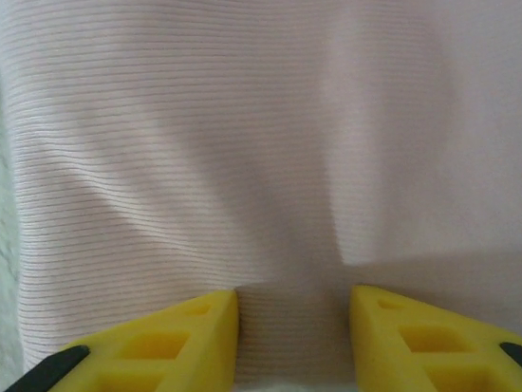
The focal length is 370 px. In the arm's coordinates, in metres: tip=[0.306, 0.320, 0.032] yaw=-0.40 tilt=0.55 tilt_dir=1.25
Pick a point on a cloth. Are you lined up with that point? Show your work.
Cloth: pixel (271, 108)
Spot straight below the gripper: (295, 301)
Offset right in the picture ≈ -0.005 m
Offset up in the picture ≈ 0.053 m
Picture right, in the arm's axes = (cos(yaw), sin(yaw)) = (cos(-0.40), sin(-0.40)) = (0.921, -0.389)
Picture up, in the arm's axes = (-sin(yaw), cos(yaw)) = (0.389, 0.921)
Move = offset right × picture right + offset up × picture up = -0.005 × (0.921, -0.389) + 0.053 × (0.389, 0.921) = (0.016, 0.051) m
Goal = tip + move = (0.306, 0.320) + (0.016, 0.051) = (0.322, 0.371) m
Distance to move = √(0.016² + 0.051²) = 0.053 m
Lined up (within 0.02 m)? 0.053 ≥ 0.02, so no
